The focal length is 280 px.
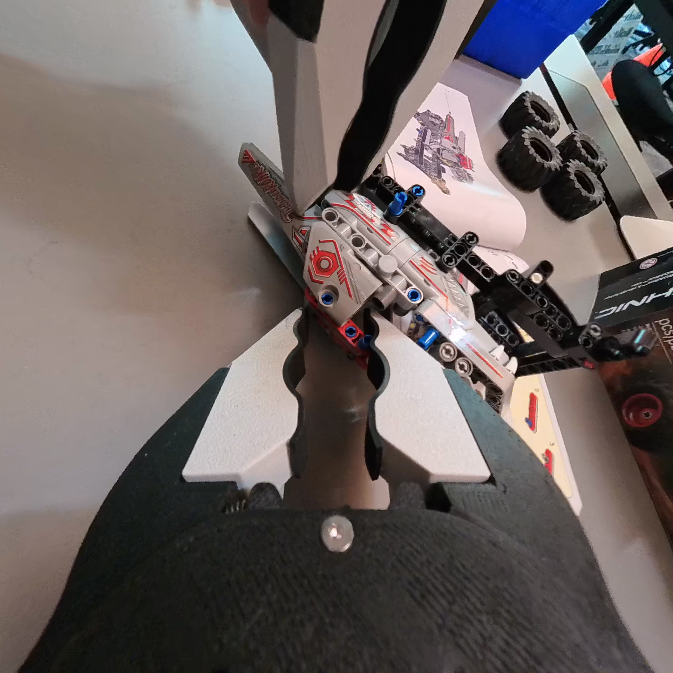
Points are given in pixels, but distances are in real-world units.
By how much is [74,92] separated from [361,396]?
0.225m

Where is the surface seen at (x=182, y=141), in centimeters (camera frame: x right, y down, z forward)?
(-9.0, -11.4, 16.5)

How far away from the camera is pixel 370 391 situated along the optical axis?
0.158 m

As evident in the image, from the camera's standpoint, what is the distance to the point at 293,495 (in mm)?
129

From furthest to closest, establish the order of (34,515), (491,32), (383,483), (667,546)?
(491,32) > (667,546) > (383,483) > (34,515)

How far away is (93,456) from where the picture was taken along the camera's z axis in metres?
0.109

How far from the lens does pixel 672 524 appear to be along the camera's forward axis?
199 millimetres

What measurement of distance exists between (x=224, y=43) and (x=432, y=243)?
0.218 metres

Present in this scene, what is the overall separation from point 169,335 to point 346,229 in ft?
0.310

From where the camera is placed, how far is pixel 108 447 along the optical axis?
112mm

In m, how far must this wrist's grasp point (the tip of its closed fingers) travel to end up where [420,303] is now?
0.049

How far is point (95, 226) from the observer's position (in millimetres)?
135

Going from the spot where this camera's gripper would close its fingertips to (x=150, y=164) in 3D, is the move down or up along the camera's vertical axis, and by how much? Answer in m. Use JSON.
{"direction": "up", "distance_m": 0.079}

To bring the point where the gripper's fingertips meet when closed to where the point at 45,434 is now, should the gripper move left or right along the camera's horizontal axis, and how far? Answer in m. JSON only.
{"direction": "left", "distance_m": 0.110}

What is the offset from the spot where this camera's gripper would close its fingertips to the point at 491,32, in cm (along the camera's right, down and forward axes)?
(16.8, -31.6, 15.4)

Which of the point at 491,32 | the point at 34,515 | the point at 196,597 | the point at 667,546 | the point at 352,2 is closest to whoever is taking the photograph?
the point at 196,597

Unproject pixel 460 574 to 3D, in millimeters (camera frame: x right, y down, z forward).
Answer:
(20, 38, 45)

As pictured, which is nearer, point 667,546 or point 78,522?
point 78,522

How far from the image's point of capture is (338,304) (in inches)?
4.55

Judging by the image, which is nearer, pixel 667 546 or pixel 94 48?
pixel 94 48

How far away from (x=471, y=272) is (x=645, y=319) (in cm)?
18.0

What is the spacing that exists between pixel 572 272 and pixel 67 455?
375mm

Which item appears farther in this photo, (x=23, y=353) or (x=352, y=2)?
(x=23, y=353)

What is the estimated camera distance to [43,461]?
0.104 metres

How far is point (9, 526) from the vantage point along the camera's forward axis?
9.6cm

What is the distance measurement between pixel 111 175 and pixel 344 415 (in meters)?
0.172

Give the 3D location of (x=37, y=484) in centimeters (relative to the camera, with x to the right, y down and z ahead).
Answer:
(-10.8, 5.3, 10.2)
